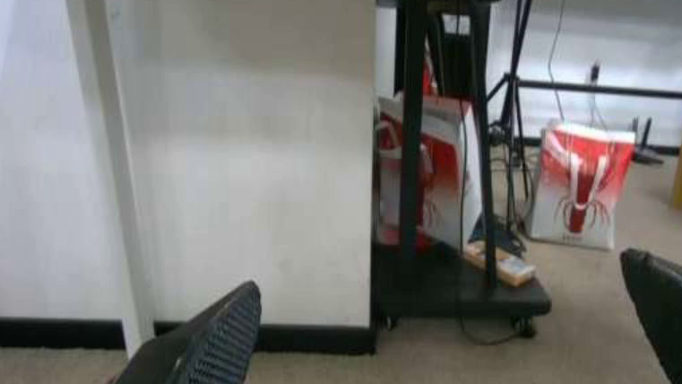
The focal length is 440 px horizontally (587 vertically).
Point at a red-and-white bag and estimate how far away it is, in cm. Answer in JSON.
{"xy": [582, 167], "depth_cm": 141.3}
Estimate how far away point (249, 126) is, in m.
0.781
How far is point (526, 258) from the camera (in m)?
1.393
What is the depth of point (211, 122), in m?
0.774
